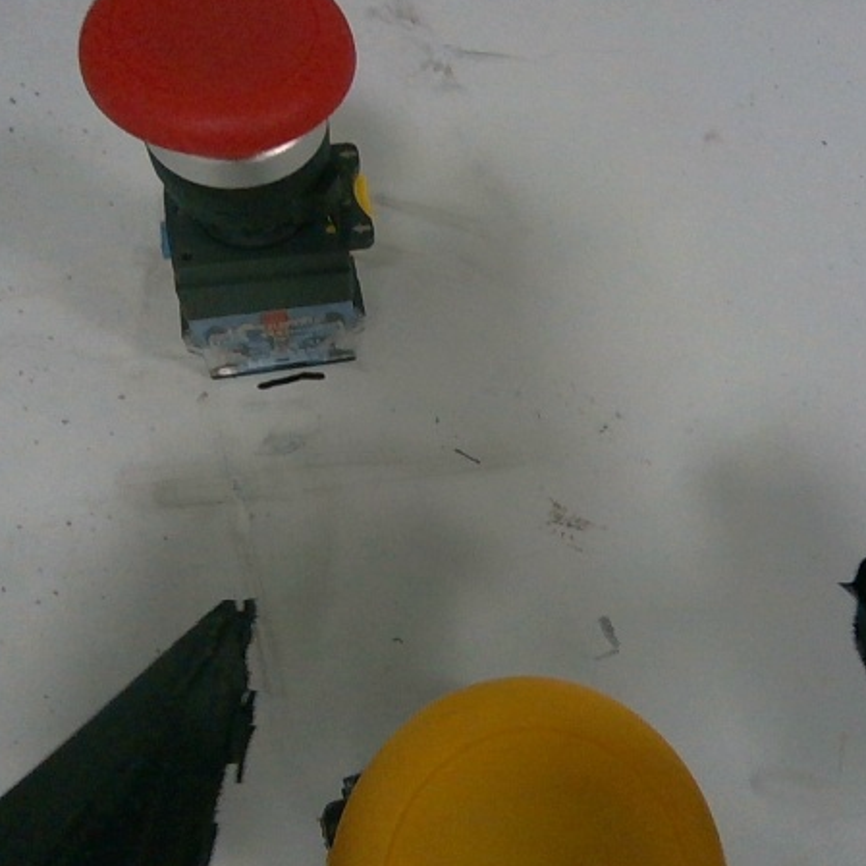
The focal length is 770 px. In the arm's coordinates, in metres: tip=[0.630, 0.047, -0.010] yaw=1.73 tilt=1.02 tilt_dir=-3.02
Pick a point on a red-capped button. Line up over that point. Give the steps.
Red-capped button: pixel (220, 58)
Going straight down, the gripper lands at: (475, 680)
Error right in the picture ≈ -0.046 m
Error up in the picture ≈ 0.071 m
Picture right, in the arm's axes = (cos(yaw), sin(yaw)) = (cos(1.73), sin(1.73)) = (-0.159, 0.987)
Picture up, in the arm's axes = (-sin(yaw), cos(yaw)) = (-0.987, -0.159)
Move = error right × picture right + error up × picture up = -0.046 × (-0.159, 0.987) + 0.071 × (-0.987, -0.159) = (-0.063, -0.057) m
New position = tip + move = (0.630, 0.047) + (-0.063, -0.057) = (0.567, -0.010) m
Length of the move = √((-0.063)² + (-0.057)²) = 0.085 m
Lined up already (within 0.02 m)? 0.085 ≥ 0.02, so no
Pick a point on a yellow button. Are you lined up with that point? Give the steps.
Yellow button: pixel (525, 791)
Going straight down, the gripper lands at: (475, 680)
Error right in the picture ≈ -0.004 m
Error up in the picture ≈ -0.023 m
Picture right, in the arm's axes = (cos(yaw), sin(yaw)) = (cos(1.73), sin(1.73)) = (-0.159, 0.987)
Picture up, in the arm's axes = (-sin(yaw), cos(yaw)) = (-0.987, -0.159)
Move = error right × picture right + error up × picture up = -0.004 × (-0.159, 0.987) + (-0.023) × (-0.987, -0.159) = (0.023, 0.000) m
New position = tip + move = (0.630, 0.047) + (0.023, 0.000) = (0.653, 0.047) m
Length of the move = √(0.023² + 0.000²) = 0.023 m
Lined up (within 0.02 m)? 0.023 ≥ 0.02, so no
